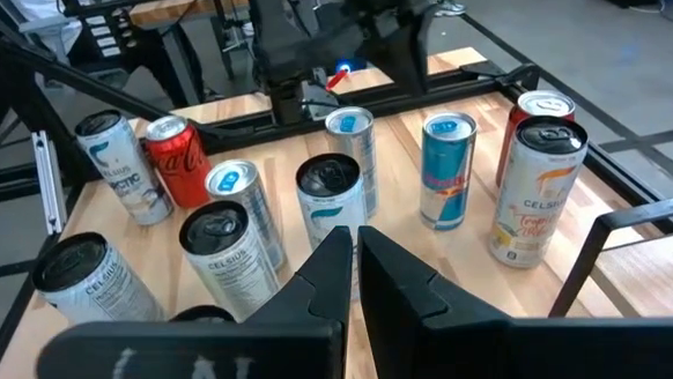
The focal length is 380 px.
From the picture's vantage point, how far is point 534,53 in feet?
8.036

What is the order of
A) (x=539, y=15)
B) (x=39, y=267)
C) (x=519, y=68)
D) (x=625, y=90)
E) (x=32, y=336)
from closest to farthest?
1. (x=39, y=267)
2. (x=32, y=336)
3. (x=519, y=68)
4. (x=625, y=90)
5. (x=539, y=15)

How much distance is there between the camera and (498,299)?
14.94 inches

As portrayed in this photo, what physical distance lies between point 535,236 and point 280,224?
0.956 feet

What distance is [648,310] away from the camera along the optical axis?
21.0 centimetres

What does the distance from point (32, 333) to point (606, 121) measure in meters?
2.267

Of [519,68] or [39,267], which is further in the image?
[519,68]

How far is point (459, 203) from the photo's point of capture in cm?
42.5

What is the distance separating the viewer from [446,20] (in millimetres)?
3034

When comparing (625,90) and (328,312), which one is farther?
(625,90)

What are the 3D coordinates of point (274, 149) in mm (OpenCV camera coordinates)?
(-102, -66, 614)

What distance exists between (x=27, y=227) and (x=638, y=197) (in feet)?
2.763

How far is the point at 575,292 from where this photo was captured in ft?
0.845

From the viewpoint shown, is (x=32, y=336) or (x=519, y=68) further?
(x=519, y=68)

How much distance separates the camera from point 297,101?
1.998 ft

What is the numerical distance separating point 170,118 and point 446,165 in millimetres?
351

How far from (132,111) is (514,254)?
1.786 feet

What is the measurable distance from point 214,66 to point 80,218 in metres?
2.493

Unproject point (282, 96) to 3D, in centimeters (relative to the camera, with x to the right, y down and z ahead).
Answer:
(-8.6, -14.9, 59.7)

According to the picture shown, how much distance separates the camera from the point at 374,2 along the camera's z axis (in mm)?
298

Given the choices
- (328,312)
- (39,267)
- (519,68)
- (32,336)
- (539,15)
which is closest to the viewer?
(328,312)

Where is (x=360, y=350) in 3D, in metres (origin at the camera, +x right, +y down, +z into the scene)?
(0.022, 0.152, 0.358)

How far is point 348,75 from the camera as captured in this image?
765 millimetres
